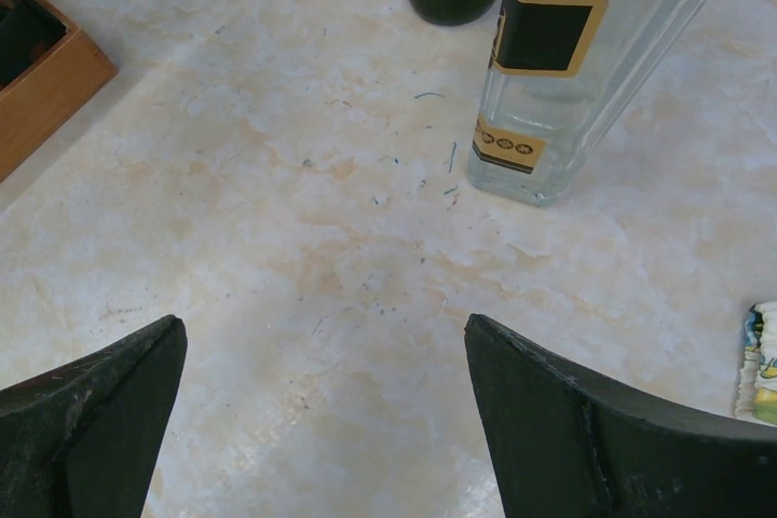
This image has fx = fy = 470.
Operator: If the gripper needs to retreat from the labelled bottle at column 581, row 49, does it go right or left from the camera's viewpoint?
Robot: left
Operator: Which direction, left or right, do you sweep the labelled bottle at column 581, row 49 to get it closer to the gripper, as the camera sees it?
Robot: left
